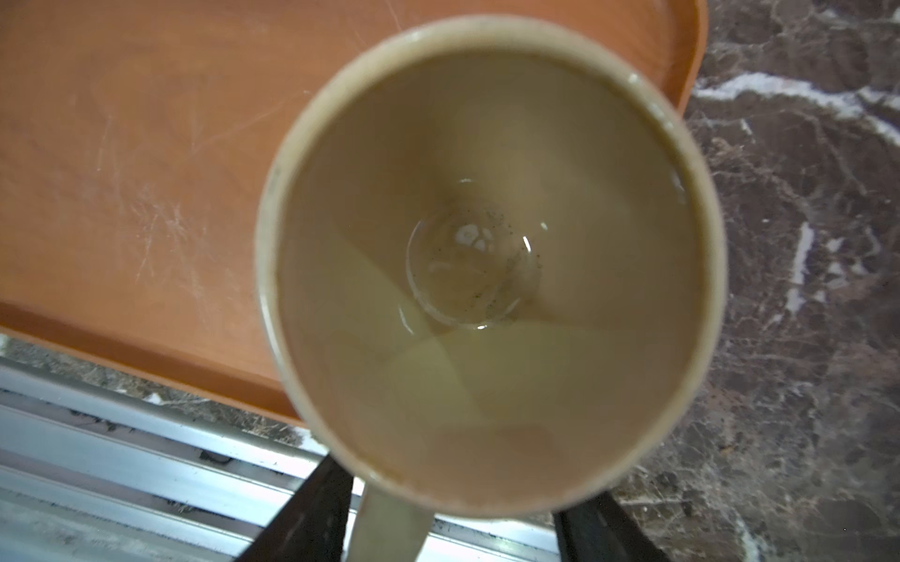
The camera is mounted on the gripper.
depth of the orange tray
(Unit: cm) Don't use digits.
fourteen centimetres
